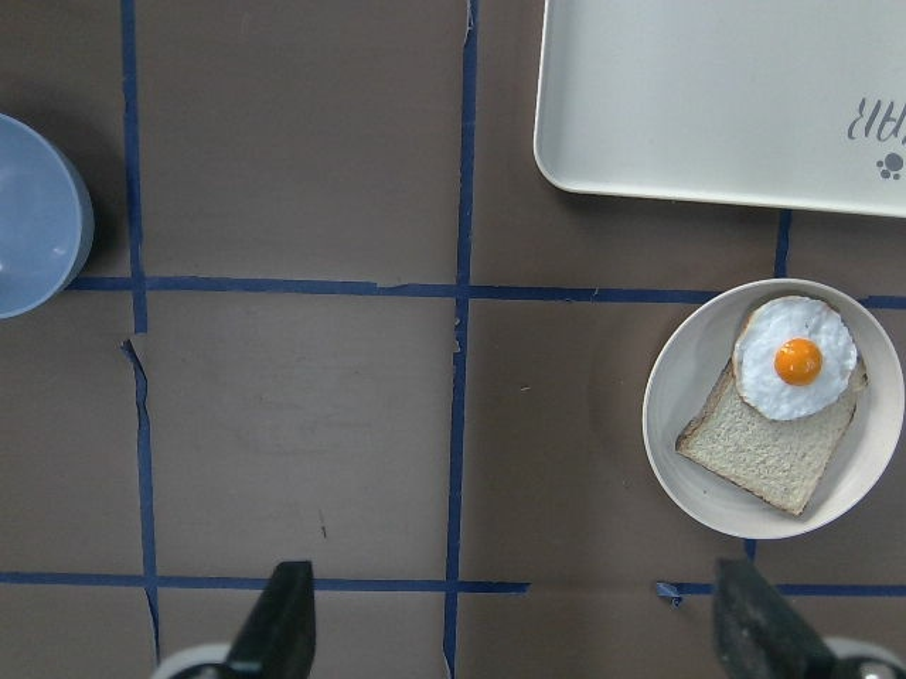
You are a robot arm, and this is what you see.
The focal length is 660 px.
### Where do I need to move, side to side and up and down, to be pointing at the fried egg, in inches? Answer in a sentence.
Lining the jaws up with the fried egg requires a translation of 9.0 inches to the right and 0.5 inches up.

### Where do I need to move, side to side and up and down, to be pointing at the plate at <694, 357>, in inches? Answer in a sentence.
Lining the jaws up with the plate at <694, 357> requires a translation of 6.5 inches to the right and 0.3 inches up.

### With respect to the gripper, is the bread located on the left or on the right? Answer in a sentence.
The bread lies to the gripper's right.

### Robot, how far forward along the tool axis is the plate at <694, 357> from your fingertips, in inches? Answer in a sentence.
Along where the gripper points, the separation between its tips and the plate at <694, 357> is 13.5 inches.

